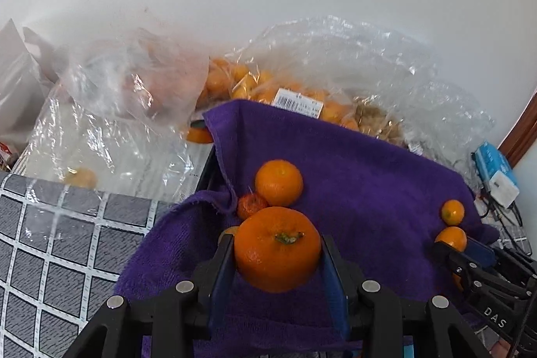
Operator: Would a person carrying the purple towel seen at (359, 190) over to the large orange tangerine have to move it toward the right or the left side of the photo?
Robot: Left
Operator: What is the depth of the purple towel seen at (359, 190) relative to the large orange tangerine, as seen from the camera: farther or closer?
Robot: Farther
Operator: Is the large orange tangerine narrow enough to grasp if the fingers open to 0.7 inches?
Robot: No
